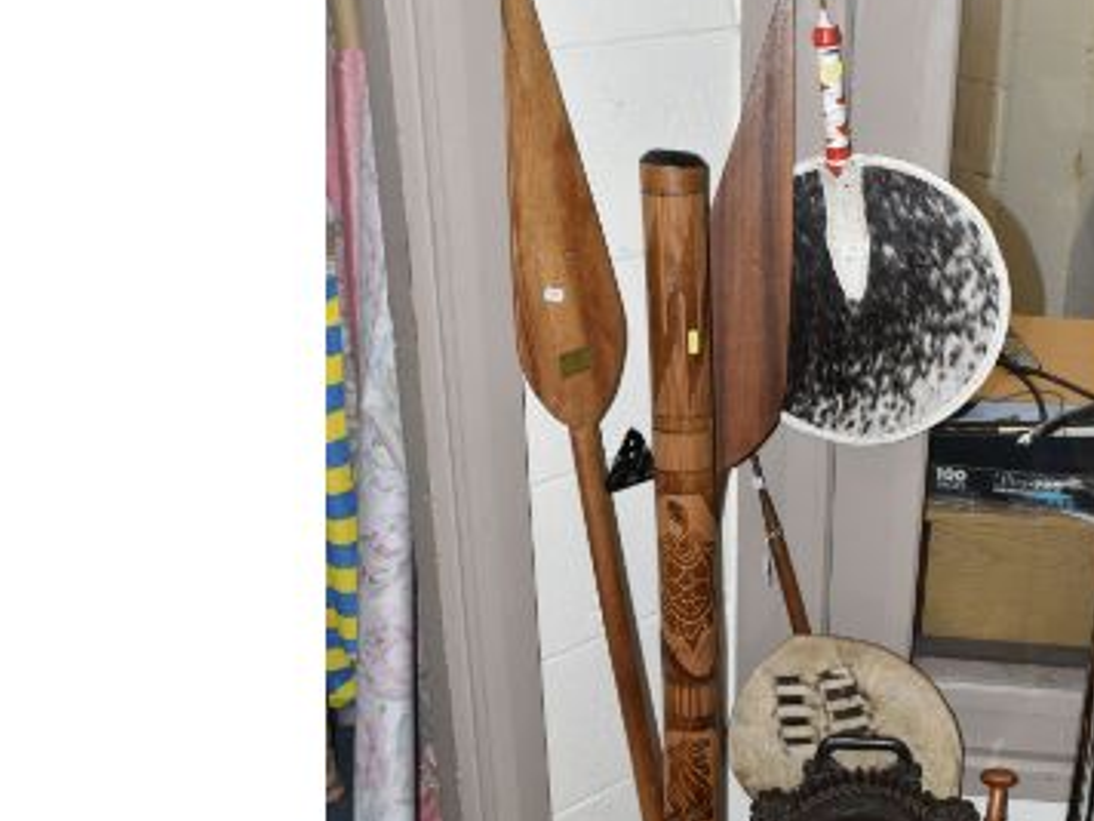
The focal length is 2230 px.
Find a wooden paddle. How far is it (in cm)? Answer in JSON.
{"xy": [739, 361], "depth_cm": 300.9}
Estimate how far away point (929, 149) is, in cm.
306.3
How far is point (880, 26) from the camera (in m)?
2.998
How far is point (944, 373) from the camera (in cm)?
307.6
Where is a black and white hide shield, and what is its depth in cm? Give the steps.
Pixel: (895, 309)
Edge pixels: (865, 444), (917, 167)
Size in the image = √((917 − 865)² + (444 − 167)²) = 282 px
Physical size ≈ 38.6 cm
Depth = focal length × physical size ÷ size in the image = 2230 × 38.6 ÷ 282 = 305.2 cm
